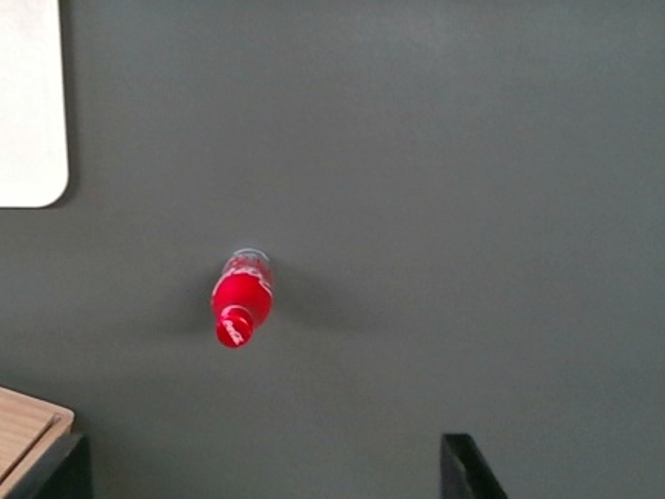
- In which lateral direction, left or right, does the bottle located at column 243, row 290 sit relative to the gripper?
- Left, I think.
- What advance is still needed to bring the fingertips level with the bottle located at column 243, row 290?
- About 33.4 centimeters, forward only.
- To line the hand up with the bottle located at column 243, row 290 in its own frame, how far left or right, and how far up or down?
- The gripper should go 3.5 centimeters to the left and 3.0 centimeters down.
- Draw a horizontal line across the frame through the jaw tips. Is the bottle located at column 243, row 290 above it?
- Yes.
